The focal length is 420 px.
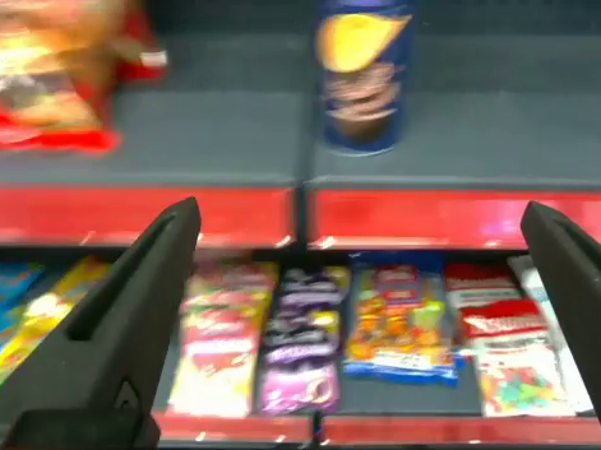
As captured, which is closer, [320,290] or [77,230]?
[77,230]

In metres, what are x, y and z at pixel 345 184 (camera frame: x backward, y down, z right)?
(-0.284, -0.028, 0.031)

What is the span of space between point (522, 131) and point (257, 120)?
0.714 feet

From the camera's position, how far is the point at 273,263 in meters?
0.742

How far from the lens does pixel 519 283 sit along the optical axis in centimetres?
66.9

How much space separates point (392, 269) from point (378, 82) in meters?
0.468

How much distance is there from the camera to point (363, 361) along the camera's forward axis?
1.951 ft

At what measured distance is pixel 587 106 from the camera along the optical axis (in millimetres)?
352

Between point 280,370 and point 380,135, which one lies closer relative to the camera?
point 380,135

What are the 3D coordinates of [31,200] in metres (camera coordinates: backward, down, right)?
(-0.315, -0.017, -0.192)

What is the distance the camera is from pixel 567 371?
578 mm

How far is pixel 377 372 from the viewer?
59.0cm

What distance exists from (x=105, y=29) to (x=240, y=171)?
207 mm

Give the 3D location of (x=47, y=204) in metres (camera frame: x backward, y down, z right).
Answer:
(-0.315, -0.015, -0.181)

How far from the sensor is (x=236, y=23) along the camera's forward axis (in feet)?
1.615

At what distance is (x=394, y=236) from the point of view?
28.7 cm

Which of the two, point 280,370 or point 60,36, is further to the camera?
point 280,370

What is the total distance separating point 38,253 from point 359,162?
756 millimetres

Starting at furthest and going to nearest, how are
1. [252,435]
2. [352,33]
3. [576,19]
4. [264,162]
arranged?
[252,435] → [576,19] → [264,162] → [352,33]

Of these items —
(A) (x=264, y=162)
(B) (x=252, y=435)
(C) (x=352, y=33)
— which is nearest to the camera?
(C) (x=352, y=33)

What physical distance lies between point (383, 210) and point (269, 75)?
8.24 inches

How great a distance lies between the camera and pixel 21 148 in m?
0.342

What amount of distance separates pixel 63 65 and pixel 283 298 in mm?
462
